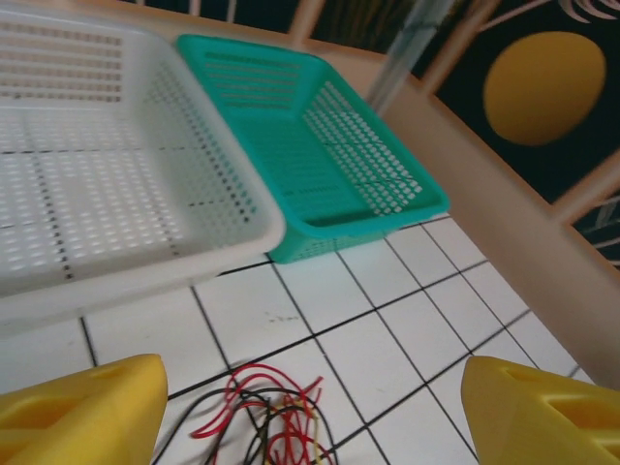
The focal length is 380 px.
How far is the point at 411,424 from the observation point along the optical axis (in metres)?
0.388

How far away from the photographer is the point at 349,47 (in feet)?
2.352

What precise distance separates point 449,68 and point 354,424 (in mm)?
660

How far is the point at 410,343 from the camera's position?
0.459 m

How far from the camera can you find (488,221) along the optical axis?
0.715 meters

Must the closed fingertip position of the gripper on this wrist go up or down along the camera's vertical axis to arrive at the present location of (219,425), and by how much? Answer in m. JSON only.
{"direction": "down", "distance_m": 0.121}

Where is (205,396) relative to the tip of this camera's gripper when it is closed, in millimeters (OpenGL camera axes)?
(-88, -102, -227)

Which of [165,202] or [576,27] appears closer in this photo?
[165,202]

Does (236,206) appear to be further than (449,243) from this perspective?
No

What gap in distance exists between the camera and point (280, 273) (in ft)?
1.457

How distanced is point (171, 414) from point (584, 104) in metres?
0.688

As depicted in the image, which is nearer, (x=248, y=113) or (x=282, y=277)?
(x=282, y=277)

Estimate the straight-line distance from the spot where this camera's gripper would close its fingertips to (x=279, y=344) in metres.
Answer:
0.303

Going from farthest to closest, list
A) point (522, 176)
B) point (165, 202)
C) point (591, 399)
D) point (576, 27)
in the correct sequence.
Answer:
1. point (522, 176)
2. point (576, 27)
3. point (165, 202)
4. point (591, 399)

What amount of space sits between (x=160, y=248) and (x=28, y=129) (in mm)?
207

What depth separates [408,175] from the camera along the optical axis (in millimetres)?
535

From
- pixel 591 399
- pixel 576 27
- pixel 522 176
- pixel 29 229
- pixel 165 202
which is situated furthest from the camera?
pixel 522 176

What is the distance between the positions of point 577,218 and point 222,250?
0.587 metres

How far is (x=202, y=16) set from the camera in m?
0.535

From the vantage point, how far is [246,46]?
21.49 inches

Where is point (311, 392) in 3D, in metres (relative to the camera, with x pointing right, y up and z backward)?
(0.003, -0.151, -0.366)

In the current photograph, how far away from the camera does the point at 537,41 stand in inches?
24.09

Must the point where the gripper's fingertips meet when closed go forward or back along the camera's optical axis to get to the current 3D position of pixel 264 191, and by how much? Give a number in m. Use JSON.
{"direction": "forward", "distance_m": 0.267}

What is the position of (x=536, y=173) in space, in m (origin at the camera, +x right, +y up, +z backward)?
(0.386, 0.103, -0.643)

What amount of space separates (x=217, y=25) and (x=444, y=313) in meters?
0.521

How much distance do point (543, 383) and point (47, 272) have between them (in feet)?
1.231

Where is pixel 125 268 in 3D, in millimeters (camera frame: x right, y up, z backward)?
(-174, -33, -364)
